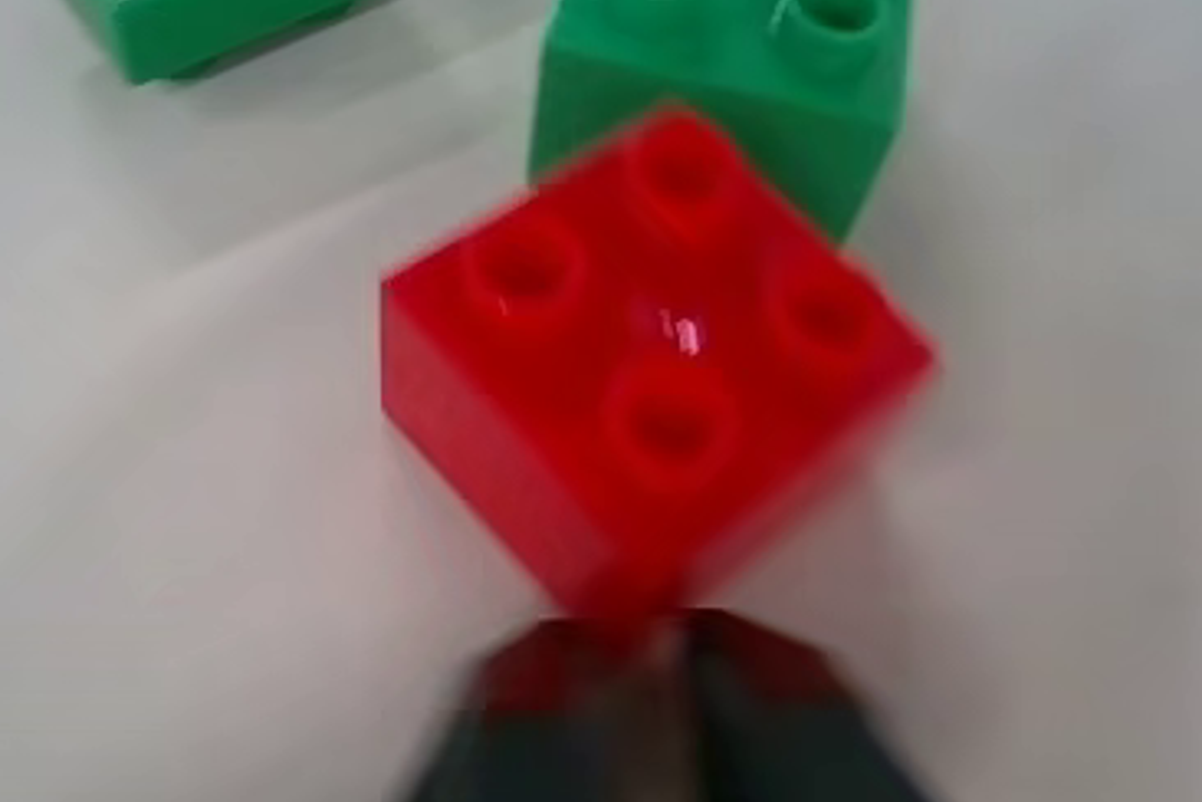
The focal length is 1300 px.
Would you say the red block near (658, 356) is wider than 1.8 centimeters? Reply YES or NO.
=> YES.
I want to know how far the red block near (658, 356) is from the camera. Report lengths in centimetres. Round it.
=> 9 centimeters.
